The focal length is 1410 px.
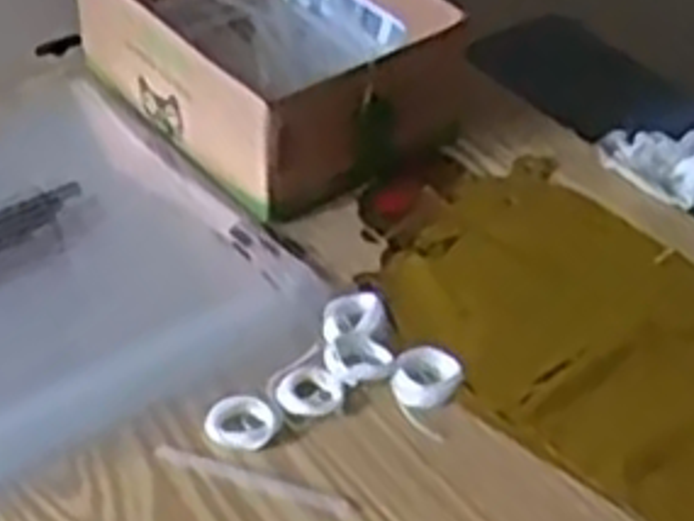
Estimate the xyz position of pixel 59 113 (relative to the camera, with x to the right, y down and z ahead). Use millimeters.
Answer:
(-156, -80, 759)

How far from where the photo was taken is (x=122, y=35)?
73.4cm

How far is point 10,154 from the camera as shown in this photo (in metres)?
0.724

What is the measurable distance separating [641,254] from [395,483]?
0.609 feet

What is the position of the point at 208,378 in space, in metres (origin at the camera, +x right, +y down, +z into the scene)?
(-0.059, 0.050, 0.601)

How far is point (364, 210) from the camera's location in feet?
2.270

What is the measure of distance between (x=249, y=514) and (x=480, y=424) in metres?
0.105

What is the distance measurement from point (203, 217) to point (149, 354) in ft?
0.321

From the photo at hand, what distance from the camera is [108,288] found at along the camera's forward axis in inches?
25.42

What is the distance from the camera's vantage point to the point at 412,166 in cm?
73.4

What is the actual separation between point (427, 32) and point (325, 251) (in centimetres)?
13.4

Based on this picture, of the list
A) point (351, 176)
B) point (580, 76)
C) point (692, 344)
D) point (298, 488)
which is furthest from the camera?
point (580, 76)

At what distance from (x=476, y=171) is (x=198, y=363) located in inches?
7.70

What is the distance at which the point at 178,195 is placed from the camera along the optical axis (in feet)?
2.302

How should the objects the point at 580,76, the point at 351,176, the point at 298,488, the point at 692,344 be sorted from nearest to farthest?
the point at 298,488, the point at 692,344, the point at 351,176, the point at 580,76

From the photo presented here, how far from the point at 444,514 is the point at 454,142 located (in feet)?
0.824

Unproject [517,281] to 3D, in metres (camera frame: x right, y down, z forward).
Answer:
(0.078, 0.009, 0.657)

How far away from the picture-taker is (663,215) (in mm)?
692

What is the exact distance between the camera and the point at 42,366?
2.001 ft

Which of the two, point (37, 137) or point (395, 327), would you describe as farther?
point (37, 137)

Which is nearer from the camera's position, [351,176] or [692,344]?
[692,344]

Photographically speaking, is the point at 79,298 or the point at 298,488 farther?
the point at 79,298

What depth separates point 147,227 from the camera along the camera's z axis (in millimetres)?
677
